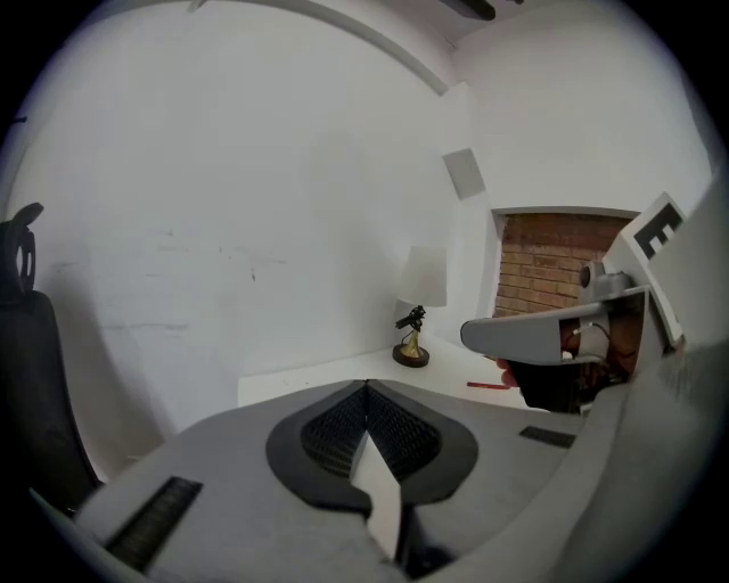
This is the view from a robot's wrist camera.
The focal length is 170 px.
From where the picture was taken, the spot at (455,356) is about 60.9 cm away.
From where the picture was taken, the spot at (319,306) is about 47.1 cm away.
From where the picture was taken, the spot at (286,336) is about 43.0 cm away.
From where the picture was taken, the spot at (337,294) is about 49.6 cm away.
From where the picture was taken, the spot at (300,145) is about 36.2 cm away.
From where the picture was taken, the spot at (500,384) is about 41.8 cm away.
